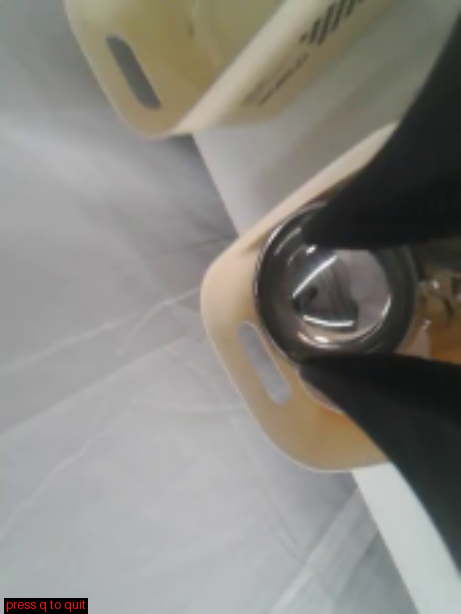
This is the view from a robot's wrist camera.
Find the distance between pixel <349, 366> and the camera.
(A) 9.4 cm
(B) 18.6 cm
(A) 9.4 cm
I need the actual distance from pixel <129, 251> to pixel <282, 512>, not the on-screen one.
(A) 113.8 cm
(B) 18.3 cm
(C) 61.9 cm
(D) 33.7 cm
(D) 33.7 cm
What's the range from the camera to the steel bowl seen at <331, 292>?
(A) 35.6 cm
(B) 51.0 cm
(A) 35.6 cm
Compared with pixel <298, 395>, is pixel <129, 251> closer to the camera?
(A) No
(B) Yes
(A) No
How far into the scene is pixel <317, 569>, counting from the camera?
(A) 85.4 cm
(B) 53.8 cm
(B) 53.8 cm
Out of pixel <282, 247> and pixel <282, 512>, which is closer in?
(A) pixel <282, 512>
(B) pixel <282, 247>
(B) pixel <282, 247>
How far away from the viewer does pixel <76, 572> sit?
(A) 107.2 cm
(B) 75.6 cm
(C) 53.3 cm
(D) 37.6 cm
(D) 37.6 cm
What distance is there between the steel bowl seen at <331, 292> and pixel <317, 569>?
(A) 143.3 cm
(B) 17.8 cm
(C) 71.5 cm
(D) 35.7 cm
(D) 35.7 cm
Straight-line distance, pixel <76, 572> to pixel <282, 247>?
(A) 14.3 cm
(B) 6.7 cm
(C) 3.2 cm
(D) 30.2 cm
(D) 30.2 cm
